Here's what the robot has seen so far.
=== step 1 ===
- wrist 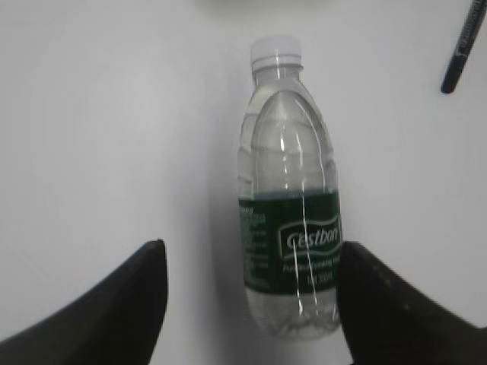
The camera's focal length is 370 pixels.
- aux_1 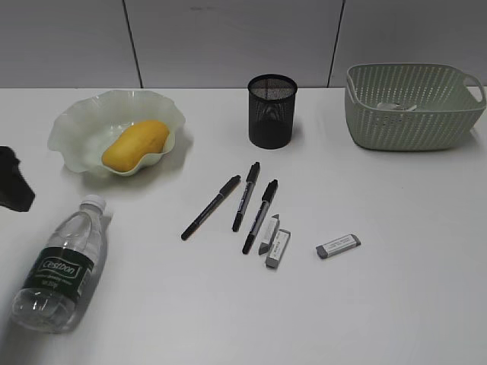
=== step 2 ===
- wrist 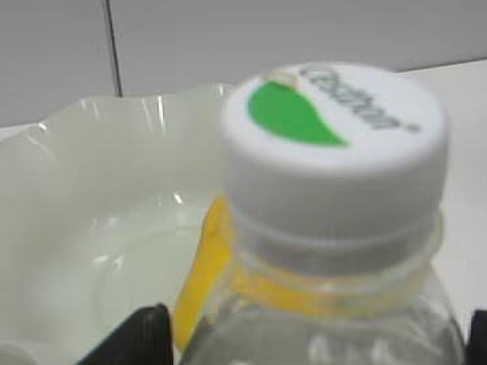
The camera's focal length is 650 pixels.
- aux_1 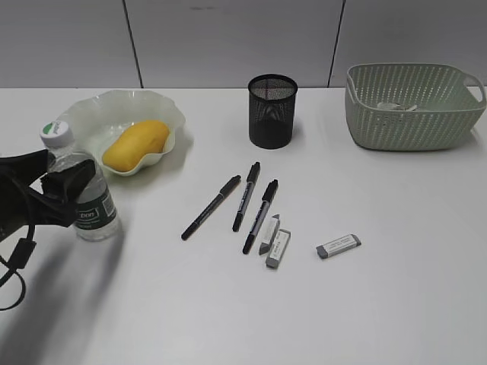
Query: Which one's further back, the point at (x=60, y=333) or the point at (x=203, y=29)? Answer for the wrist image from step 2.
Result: The point at (x=203, y=29).
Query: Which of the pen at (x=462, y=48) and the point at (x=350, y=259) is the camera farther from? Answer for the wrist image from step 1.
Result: The pen at (x=462, y=48).
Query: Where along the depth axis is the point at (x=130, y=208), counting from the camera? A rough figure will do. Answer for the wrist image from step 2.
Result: Approximately 36 cm.
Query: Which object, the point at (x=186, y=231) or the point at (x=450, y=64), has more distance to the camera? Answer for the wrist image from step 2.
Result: The point at (x=450, y=64).
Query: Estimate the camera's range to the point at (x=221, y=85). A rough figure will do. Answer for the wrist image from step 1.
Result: Approximately 25 cm.
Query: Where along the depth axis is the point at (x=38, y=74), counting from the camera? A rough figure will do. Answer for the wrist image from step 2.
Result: Approximately 45 cm.
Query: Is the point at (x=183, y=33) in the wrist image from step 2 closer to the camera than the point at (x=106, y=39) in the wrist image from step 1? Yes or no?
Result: No.
